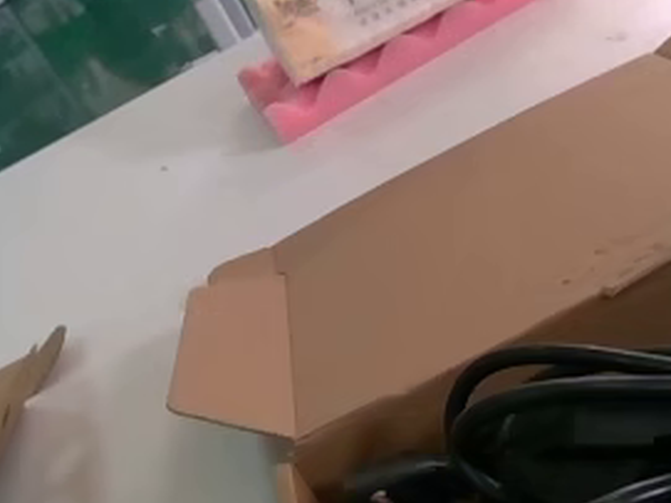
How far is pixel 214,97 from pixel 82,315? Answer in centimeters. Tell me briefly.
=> Straight line: 25.4 cm.
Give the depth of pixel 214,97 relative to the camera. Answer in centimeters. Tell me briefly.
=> Looks like 78.2 cm.
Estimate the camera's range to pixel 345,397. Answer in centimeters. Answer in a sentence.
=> That's 35.2 cm.
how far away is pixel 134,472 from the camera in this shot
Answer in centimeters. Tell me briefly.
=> About 44.8 cm.
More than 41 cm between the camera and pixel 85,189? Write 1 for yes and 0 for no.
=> 1
